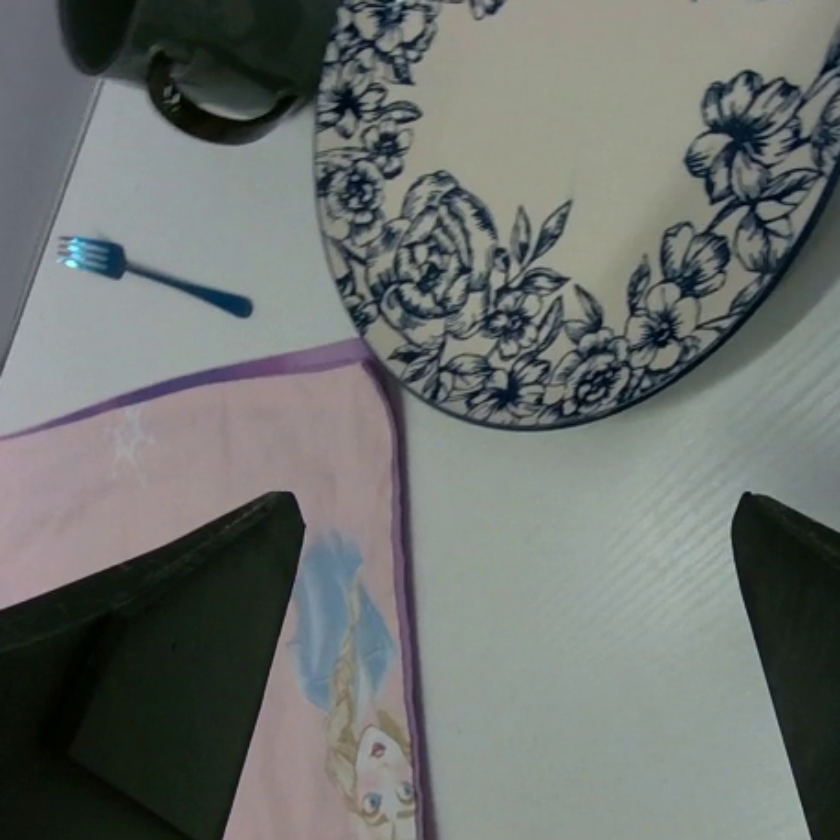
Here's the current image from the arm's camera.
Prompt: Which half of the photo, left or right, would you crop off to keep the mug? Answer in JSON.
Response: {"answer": "right"}

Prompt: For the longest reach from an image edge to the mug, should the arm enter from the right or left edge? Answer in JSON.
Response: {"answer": "right"}

